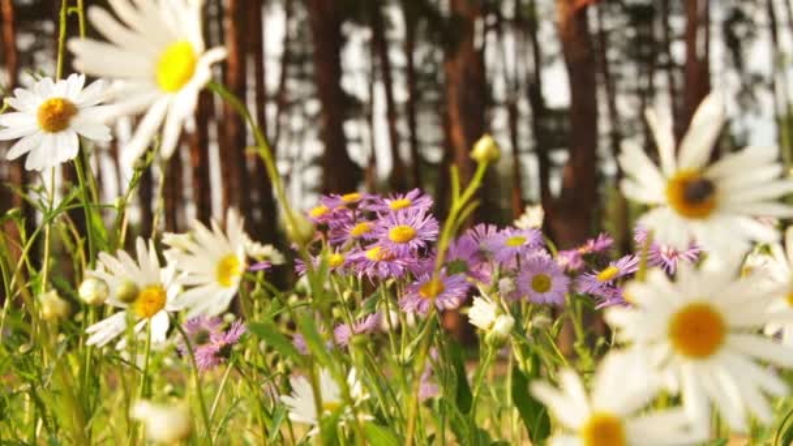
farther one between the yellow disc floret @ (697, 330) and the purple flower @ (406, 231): purple flower
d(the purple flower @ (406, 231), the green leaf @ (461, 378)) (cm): 9
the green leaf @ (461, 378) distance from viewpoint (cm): 65
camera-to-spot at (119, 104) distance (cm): 45
